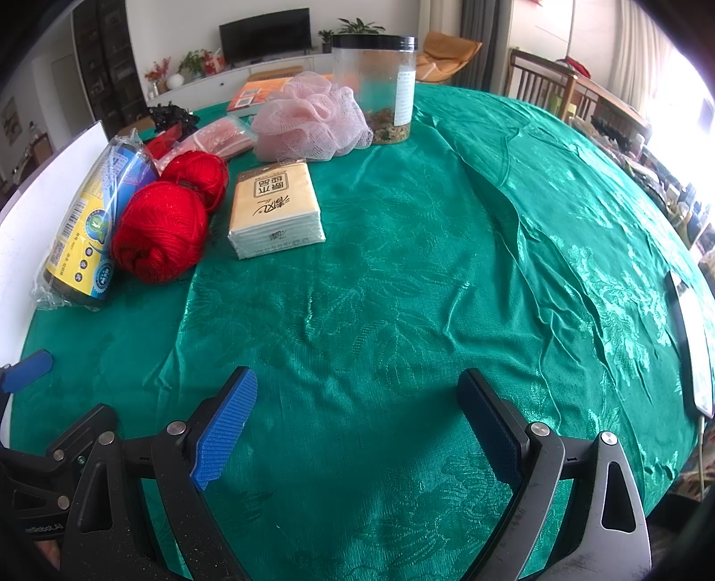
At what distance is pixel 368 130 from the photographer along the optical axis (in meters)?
0.213

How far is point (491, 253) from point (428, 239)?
4.2 cm

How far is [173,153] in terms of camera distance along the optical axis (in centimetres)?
19.6

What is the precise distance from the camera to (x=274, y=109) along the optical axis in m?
0.175

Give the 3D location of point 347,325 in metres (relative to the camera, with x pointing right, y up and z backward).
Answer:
(-0.003, -0.014, -0.132)

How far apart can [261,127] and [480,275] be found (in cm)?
19.3

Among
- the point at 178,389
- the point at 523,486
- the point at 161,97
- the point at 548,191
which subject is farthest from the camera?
the point at 161,97

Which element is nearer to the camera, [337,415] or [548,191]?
[337,415]

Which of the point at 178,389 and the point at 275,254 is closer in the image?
the point at 178,389

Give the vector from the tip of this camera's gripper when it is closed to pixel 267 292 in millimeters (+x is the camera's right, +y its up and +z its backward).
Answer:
(-47, 38, -15)

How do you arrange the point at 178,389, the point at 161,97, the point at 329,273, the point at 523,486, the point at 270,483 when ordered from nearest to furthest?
the point at 523,486 → the point at 270,483 → the point at 178,389 → the point at 329,273 → the point at 161,97

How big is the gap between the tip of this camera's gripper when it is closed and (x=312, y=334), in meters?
0.028

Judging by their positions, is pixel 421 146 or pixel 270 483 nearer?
pixel 270 483

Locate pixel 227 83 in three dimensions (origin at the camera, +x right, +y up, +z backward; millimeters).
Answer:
(-1199, 2021, -1842)

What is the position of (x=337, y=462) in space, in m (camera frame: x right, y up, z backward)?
(-0.006, -0.066, -0.096)

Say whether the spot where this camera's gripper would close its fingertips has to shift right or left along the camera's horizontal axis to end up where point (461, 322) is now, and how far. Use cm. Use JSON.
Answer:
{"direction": "right", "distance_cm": 5.3}

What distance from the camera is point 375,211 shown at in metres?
0.179

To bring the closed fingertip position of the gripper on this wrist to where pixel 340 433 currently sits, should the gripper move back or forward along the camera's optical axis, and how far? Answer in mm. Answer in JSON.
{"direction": "back", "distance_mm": 26}

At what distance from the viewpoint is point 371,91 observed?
201 mm

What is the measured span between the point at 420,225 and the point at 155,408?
0.622 ft

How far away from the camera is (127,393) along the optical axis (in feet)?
0.351

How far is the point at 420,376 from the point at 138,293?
0.182 m

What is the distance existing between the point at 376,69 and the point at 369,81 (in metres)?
0.014

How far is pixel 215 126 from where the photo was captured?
229mm

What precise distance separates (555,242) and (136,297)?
0.988 feet

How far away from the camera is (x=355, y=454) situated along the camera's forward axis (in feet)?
0.320

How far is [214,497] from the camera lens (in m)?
0.083
